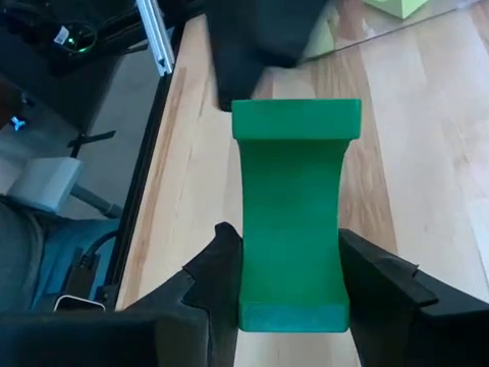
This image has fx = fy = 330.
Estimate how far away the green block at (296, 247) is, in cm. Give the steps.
Actual size ≈ 6.0 cm
Endpoints: (296, 100), (296, 331)
Size in pixels = 331 - 100 = 231 px
Depth = focal length × actual size / size in pixels = 330 × 6.0 / 231 = 8.6 cm
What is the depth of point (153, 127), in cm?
38.8
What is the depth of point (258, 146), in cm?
9.3
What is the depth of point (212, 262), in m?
0.078
